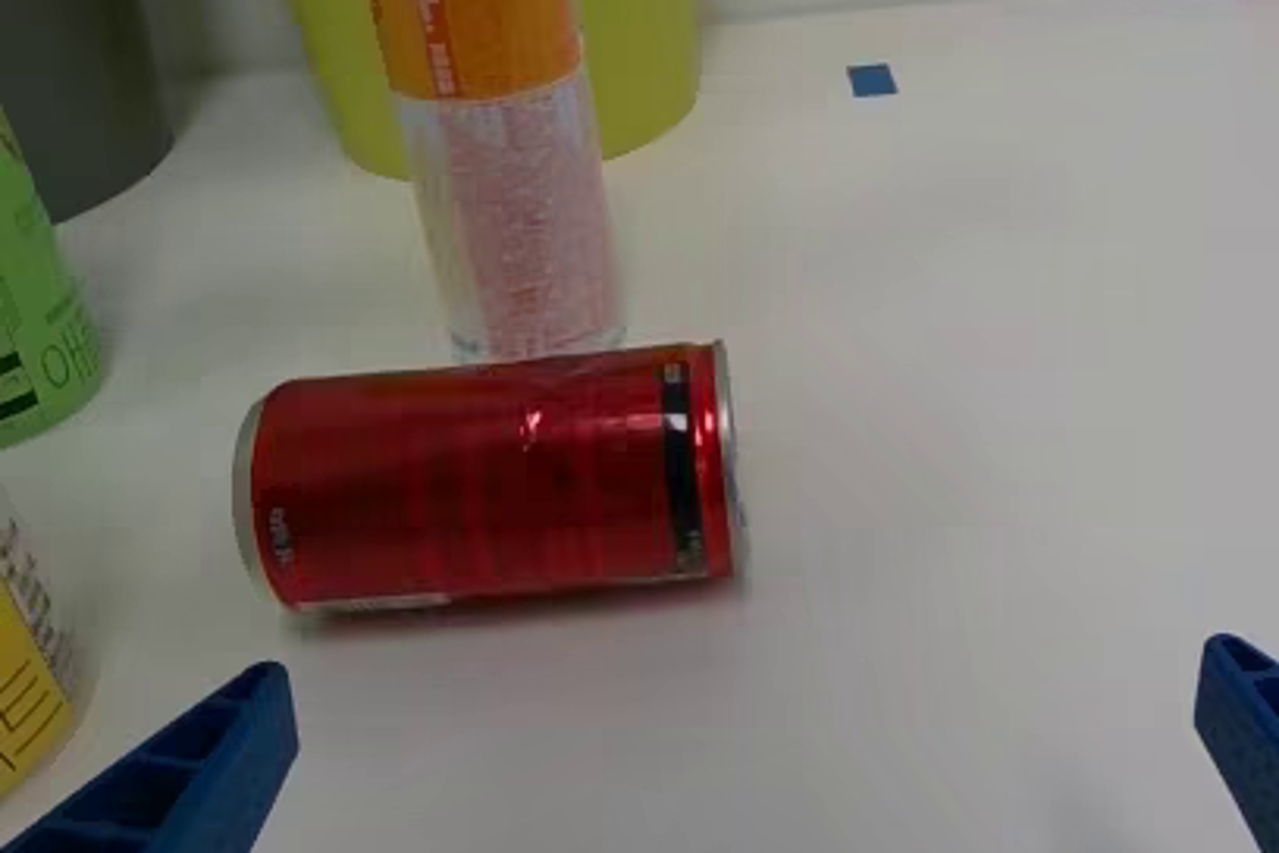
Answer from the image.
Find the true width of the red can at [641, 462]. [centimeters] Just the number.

4.9

